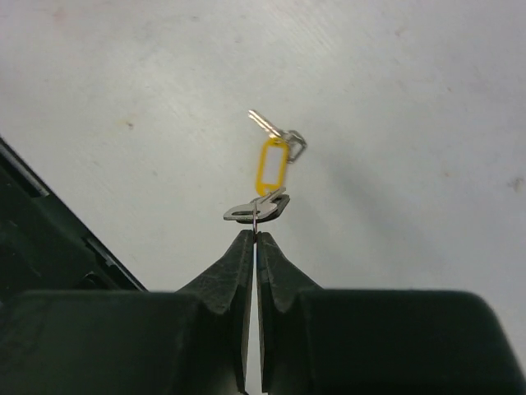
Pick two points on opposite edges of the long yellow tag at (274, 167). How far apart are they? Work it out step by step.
True size ≈ 2.1 cm
Edge pixels: (259, 165), (285, 169)
Size in pixels = √((285 − 259)² + (169 − 165)²) = 26 px
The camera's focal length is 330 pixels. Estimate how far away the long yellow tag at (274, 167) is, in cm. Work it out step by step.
Distance from the camera = focal length × true size / size in pixels = 330 × 2.1 / 26 = 26.7 cm
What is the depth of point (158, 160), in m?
0.28
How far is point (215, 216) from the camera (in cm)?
28.9
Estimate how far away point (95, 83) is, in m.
0.27
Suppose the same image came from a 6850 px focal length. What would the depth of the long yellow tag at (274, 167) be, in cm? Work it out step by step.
Distance from the camera = focal length × true size / size in pixels = 6850 × 2.1 / 26 = 553.3 cm
